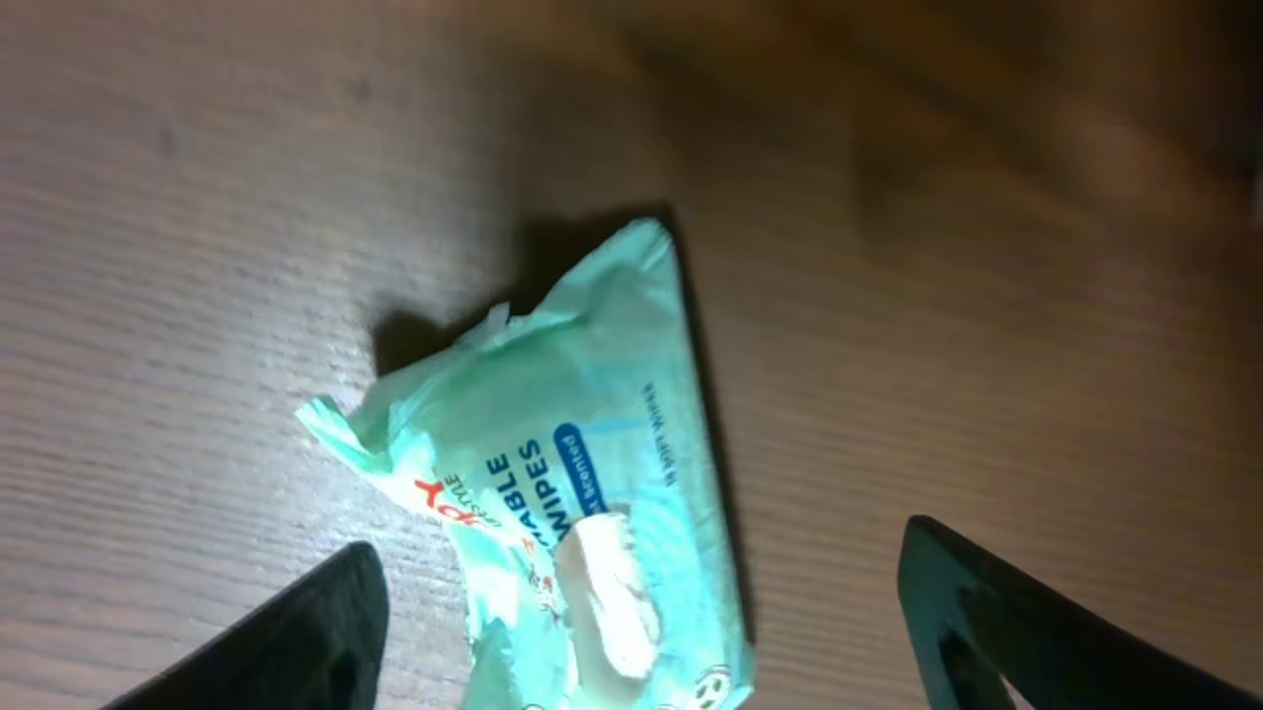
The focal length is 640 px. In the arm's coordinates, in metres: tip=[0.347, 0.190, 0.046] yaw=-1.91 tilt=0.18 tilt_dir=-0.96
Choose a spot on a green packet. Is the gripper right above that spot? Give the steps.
Green packet: pixel (533, 440)
Where the gripper would land: (612, 506)
Offset right in the picture: about -0.013 m
Offset up in the picture: about 0.013 m
Picture right, in the arm's axes = (cos(yaw), sin(yaw)) = (cos(-1.91), sin(-1.91)) = (-0.333, -0.943)
Picture up, in the arm's axes = (-sin(yaw), cos(yaw)) = (0.943, -0.333)
Move = offset right * picture right + offset up * picture up = -0.013 * (-0.333, -0.943) + 0.013 * (0.943, -0.333) = (0.017, 0.008) m
New position = tip + move = (0.347, 0.190) + (0.017, 0.008) = (0.364, 0.198) m
Distance to move = sqrt(0.017^2 + 0.008^2) = 0.019 m
Lined up (within 0.02 m)? 0.019 < 0.02, so yes
